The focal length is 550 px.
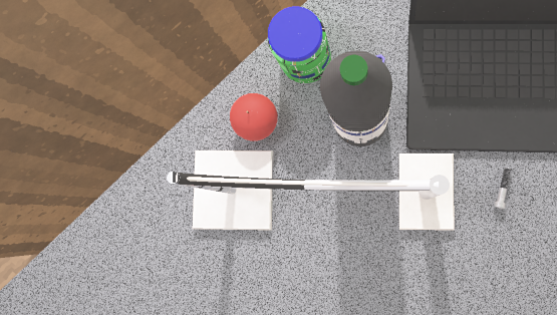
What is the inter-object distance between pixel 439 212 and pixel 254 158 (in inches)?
12.09

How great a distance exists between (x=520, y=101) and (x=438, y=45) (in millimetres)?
158

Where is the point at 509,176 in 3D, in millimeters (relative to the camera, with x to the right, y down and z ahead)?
(360, 29, 827)

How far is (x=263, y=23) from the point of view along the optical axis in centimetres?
174.2

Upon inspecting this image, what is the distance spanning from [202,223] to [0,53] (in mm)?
503

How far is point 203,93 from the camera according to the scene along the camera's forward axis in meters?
1.84

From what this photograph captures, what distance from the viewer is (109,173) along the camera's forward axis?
1.80m

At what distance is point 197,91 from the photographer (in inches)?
70.49

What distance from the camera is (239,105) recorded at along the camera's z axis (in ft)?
2.82

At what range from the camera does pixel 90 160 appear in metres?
1.64

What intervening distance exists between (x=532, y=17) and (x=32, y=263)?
2.982 ft

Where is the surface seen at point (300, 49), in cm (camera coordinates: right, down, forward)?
(3.2, -15.3, 78.3)

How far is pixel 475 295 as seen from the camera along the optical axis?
828mm

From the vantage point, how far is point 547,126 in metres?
0.82

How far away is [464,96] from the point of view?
85.2 cm

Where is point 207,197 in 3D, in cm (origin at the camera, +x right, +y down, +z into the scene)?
(-11.5, 6.4, 90.4)
